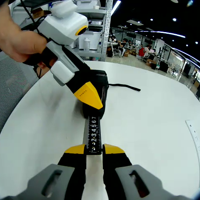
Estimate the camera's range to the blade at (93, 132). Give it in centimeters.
13.6
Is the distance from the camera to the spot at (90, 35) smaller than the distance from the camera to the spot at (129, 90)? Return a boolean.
False
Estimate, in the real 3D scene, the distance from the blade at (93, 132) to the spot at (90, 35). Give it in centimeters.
114.7
